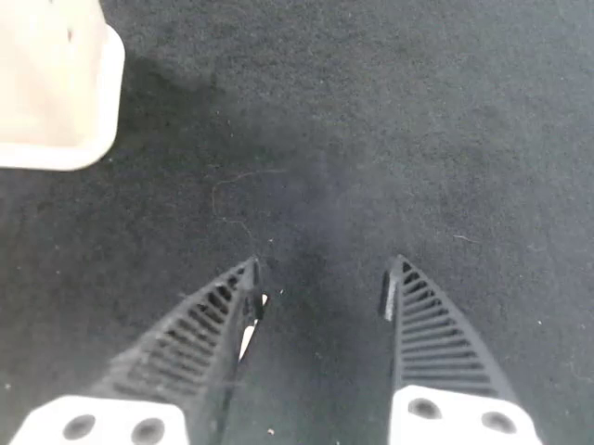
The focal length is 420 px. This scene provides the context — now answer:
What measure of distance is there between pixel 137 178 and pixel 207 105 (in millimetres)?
42

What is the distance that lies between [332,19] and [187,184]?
103 millimetres

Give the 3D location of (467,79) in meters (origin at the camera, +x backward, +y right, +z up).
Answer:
(-0.196, 0.081, 0.063)

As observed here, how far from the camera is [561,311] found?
170mm

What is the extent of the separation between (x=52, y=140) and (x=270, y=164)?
0.081m

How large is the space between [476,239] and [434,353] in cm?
9.3

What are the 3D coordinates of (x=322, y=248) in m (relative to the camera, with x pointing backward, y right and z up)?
(-0.165, 0.012, -0.013)

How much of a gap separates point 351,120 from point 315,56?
34 millimetres

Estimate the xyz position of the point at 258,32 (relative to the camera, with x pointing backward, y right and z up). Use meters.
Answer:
(-0.189, -0.015, 0.082)

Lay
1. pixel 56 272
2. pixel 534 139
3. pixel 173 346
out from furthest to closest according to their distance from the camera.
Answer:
pixel 534 139, pixel 56 272, pixel 173 346

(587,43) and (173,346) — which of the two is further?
(587,43)

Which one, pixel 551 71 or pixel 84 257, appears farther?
pixel 551 71

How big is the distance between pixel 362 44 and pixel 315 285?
113 millimetres

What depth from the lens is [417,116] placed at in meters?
0.187

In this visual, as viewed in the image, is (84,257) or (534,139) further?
(534,139)

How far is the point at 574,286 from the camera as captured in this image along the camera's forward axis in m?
0.174

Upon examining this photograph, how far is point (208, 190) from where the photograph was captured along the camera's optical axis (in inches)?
6.54

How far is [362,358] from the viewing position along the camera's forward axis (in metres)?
0.156

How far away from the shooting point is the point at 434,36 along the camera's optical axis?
0.201 m

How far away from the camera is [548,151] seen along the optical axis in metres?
0.191

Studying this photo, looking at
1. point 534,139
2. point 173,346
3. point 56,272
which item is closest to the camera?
point 173,346

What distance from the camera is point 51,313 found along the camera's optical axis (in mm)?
147

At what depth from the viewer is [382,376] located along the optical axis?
0.156 metres
